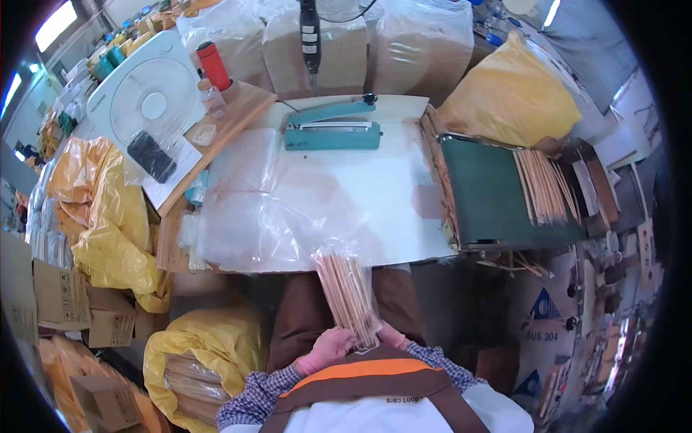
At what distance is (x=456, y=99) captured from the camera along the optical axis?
697 mm

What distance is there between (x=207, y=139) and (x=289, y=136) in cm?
26.1

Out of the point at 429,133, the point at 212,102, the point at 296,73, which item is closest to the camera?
the point at 212,102

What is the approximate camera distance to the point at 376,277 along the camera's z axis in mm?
587

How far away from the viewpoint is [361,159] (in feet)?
2.321

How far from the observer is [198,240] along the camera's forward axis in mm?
591

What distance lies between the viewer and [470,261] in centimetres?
97.5

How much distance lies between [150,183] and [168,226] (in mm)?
174

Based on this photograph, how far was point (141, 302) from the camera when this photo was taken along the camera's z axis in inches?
24.06

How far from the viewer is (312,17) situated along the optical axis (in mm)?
501

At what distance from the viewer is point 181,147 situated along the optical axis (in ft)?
1.852

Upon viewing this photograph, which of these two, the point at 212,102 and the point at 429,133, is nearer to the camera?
the point at 212,102

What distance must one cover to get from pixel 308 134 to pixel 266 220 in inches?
11.73

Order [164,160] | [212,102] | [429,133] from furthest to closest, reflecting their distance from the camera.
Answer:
[429,133], [212,102], [164,160]

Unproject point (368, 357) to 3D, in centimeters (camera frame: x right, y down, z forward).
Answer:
(6.1, 24.1, 30.6)

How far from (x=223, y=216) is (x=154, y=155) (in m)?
0.280

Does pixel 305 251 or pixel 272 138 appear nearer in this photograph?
pixel 305 251

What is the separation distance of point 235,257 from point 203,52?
63.1cm

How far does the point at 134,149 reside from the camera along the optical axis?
40.4 centimetres

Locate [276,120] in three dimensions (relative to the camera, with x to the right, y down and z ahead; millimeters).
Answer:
(-191, -316, 715)

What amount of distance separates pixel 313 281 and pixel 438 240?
0.371m

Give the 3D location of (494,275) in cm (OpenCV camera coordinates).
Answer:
(94.3, 37.1, 98.8)

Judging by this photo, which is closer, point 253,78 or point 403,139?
point 403,139
